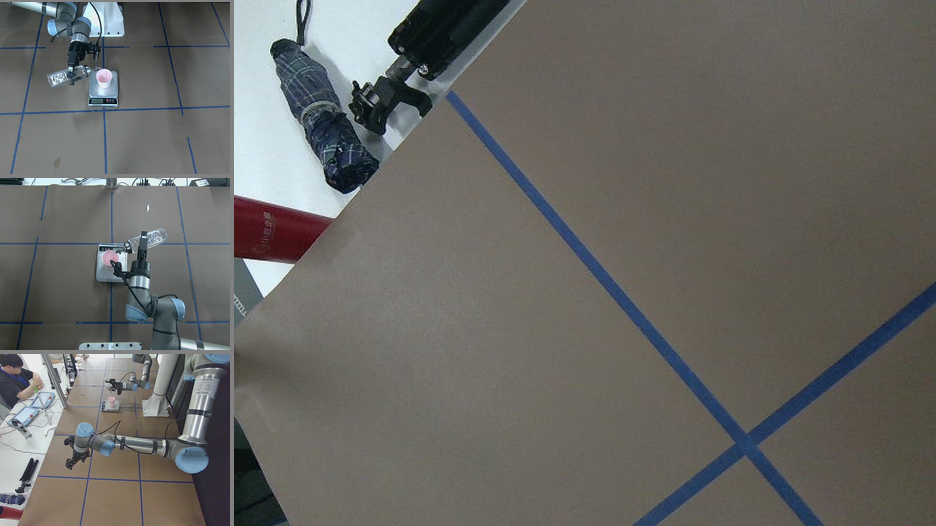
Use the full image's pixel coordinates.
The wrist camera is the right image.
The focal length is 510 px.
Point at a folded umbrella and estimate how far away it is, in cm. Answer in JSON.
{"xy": [327, 122], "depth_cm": 61.1}
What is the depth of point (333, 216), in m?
0.641
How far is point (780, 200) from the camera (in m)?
0.371
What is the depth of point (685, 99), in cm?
40.4
